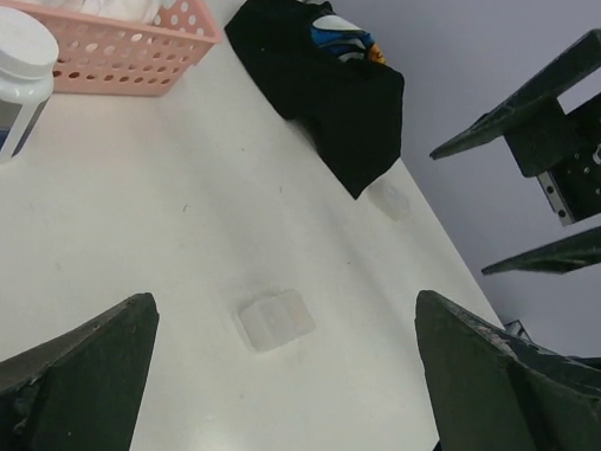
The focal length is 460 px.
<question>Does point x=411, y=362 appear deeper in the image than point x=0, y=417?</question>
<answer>yes</answer>
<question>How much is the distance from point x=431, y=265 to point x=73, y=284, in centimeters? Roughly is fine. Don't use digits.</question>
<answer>fifty-one centimetres</answer>
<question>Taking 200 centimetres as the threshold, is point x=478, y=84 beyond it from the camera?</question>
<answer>no</answer>
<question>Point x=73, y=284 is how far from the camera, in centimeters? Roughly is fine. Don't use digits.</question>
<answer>twenty-nine centimetres</answer>
